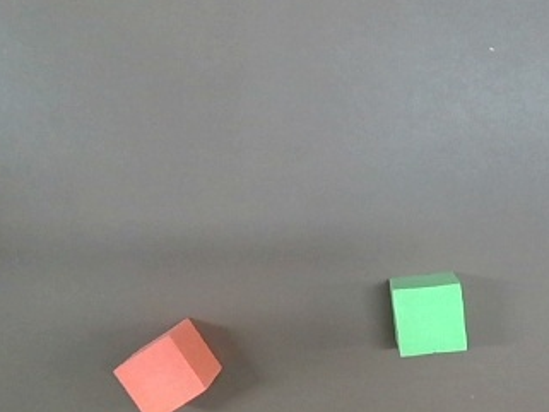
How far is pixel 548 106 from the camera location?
0.573 meters

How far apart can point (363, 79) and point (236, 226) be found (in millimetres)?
179

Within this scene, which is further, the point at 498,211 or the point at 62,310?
the point at 62,310

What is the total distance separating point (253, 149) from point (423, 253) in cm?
18.4

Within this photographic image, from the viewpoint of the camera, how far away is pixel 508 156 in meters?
0.583

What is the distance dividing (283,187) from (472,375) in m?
0.253

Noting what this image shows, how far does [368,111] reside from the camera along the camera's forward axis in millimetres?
601

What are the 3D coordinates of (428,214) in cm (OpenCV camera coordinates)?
(14.2, 0.8, 60.0)

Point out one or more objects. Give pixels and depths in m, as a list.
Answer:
- loose orange cube (166, 370): 0.598 m
- green cube (428, 315): 0.548 m

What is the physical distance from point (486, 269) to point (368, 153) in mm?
154

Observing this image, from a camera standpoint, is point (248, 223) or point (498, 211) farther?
point (248, 223)

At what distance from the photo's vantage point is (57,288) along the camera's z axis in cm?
66.6

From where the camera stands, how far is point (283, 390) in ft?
2.091

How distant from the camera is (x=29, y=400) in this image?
0.681 meters

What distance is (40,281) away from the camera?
0.668 metres

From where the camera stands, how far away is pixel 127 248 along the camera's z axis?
651 millimetres

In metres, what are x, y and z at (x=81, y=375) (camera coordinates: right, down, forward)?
(-0.184, 0.164, 0.670)
